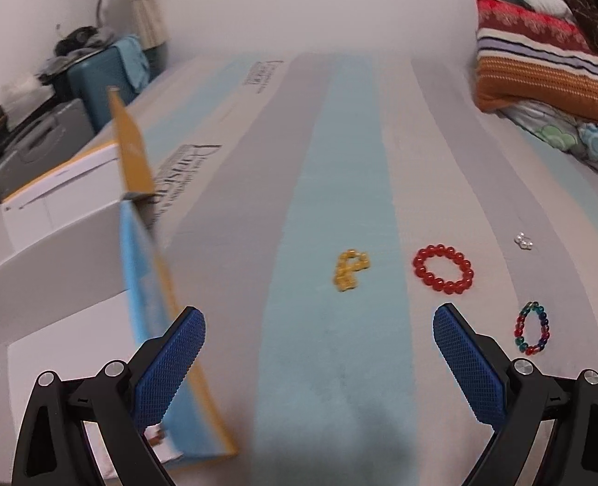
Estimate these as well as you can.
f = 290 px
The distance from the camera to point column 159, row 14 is 0.812 m.
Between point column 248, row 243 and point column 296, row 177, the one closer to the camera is point column 248, row 243.
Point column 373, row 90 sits 0.711 m from the camera.
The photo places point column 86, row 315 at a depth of 0.279 m.
